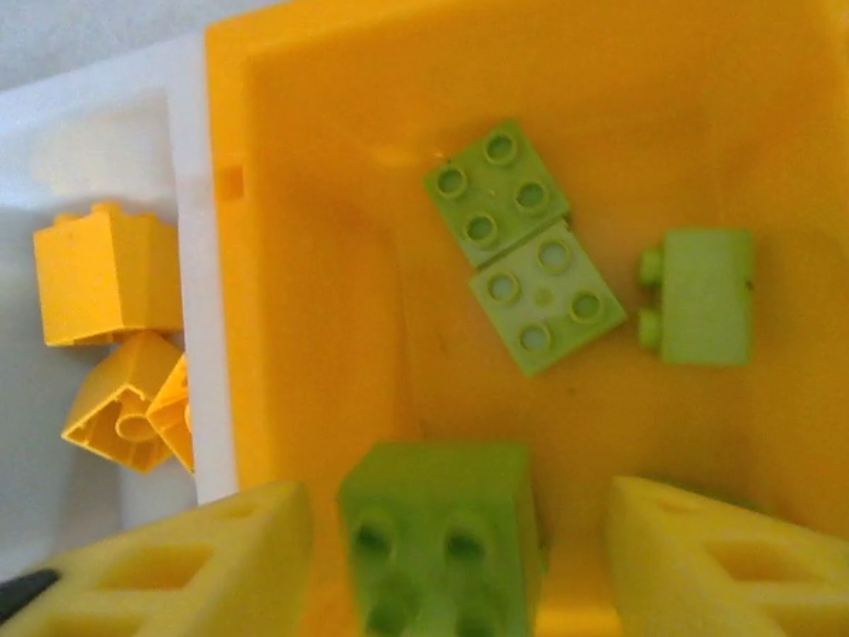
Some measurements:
Query: Along the tool's pointing axis, how far past the tip is the lime green lego at x=496, y=193?
Result: 80 millimeters
Query: What's the distance between the gripper's fingertips and the orange bin at x=685, y=90?
Result: 115 millimeters
Query: Horizontal and vertical move so the jaws point at the lime green lego at x=496, y=193?
Result: right 12 millimeters; up 31 millimeters
Query: How far do I need to slide sideways to line up with the lime green brick at x=546, y=300?
Result: right 25 millimeters
Query: how much do we shift the wrist sideways to center the fingers on the yellow brick at x=108, y=264
Result: left 109 millimeters
Query: find the forward offset of the lime green brick at x=546, y=300 from the fingertips along the tool axis
Result: 65 millimeters
